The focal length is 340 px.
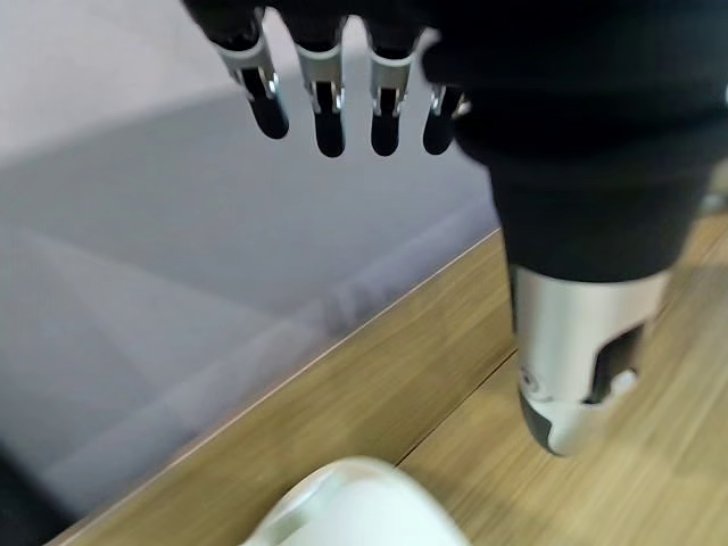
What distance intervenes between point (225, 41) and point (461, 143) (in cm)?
9.2

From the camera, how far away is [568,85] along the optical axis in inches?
1.54

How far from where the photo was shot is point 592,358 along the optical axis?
6.4 centimetres

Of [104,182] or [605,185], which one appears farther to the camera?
[104,182]

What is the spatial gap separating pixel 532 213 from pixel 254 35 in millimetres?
107

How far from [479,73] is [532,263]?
31mm

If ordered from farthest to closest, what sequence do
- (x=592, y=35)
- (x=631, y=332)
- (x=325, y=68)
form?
1. (x=325, y=68)
2. (x=631, y=332)
3. (x=592, y=35)

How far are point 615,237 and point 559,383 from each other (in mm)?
37

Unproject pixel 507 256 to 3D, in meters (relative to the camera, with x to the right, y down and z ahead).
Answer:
(0.027, -0.003, 0.067)

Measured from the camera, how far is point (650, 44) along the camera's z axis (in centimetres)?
3.7

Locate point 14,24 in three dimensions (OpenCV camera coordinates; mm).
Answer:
(-141, -96, 129)

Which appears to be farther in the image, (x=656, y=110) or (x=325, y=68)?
(x=325, y=68)

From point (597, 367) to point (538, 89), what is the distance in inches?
2.09

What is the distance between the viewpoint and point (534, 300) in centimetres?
6.3

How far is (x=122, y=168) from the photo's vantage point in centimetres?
15.8

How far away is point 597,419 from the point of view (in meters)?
0.077

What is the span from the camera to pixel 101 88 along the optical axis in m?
0.148

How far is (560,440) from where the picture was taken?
83mm

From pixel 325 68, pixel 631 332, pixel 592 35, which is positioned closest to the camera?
pixel 592 35

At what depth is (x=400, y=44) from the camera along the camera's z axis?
0.123m

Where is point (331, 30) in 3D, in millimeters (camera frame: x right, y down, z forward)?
(-13, -78, 110)

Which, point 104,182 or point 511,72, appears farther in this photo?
point 104,182
